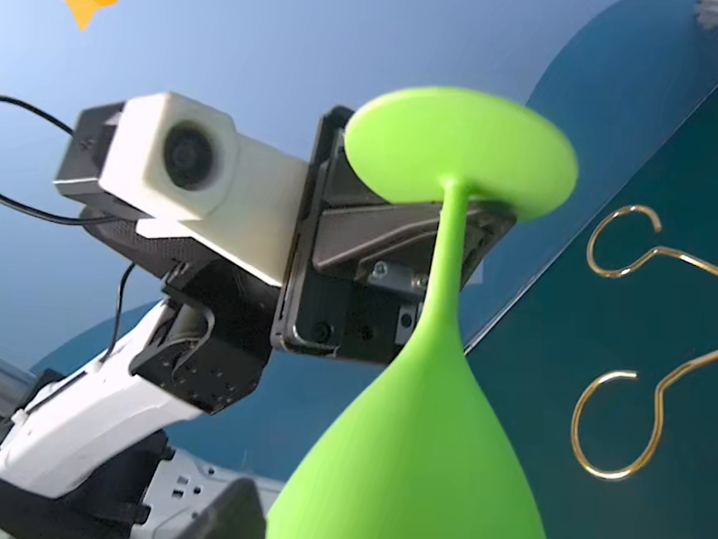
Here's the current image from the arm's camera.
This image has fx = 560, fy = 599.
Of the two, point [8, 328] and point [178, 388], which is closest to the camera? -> Point [178, 388]
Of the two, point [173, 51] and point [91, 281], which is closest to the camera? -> Point [173, 51]
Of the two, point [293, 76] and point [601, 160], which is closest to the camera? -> Point [293, 76]
